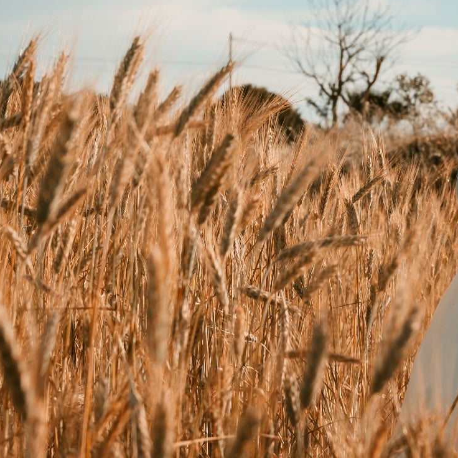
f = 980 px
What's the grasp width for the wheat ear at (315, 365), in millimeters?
13 mm
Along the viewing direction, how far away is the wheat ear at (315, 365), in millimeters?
750 mm
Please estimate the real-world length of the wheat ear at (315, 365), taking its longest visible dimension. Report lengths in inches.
3 in
